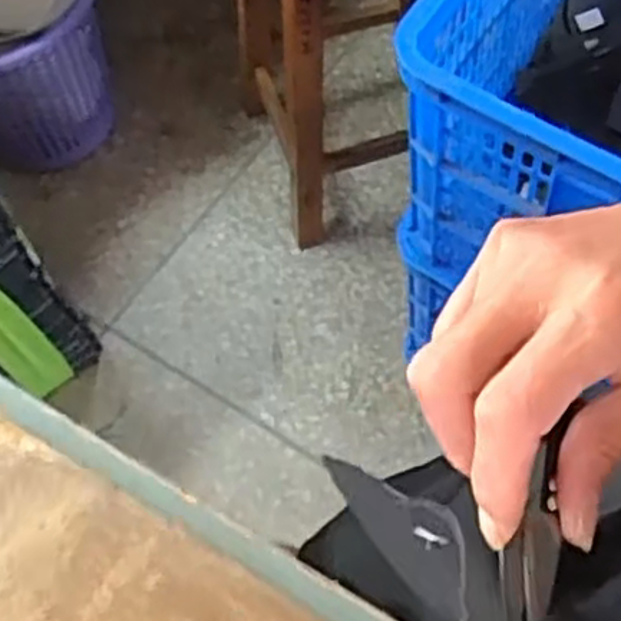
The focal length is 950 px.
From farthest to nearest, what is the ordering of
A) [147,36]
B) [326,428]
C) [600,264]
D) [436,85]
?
[147,36] → [326,428] → [436,85] → [600,264]

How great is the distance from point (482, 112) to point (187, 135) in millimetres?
895

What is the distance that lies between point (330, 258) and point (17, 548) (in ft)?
3.209

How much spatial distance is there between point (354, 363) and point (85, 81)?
54.8 centimetres

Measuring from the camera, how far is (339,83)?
1498mm

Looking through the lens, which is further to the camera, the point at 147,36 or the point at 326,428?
the point at 147,36

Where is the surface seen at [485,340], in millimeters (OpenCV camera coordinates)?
(46, 8, 247)

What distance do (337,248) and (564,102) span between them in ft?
1.477

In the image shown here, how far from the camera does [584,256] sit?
0.822 feet

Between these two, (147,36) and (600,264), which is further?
(147,36)

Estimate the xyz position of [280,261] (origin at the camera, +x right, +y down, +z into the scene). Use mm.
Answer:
(-39, -72, 1374)

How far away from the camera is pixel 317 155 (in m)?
1.238

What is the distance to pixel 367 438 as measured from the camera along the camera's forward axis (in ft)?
4.125

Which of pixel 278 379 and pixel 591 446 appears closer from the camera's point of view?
pixel 591 446

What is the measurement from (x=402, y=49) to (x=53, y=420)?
1.305ft

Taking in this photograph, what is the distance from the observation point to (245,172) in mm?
1441

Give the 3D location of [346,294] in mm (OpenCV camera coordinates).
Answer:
(53, -24, 1336)

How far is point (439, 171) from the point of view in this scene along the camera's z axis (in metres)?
0.808

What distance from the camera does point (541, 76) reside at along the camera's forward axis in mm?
1045

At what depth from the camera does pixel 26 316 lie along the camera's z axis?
1156mm

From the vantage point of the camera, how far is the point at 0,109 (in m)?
1.312

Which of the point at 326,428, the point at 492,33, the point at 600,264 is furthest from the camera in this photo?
the point at 326,428

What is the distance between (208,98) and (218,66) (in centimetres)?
5.7
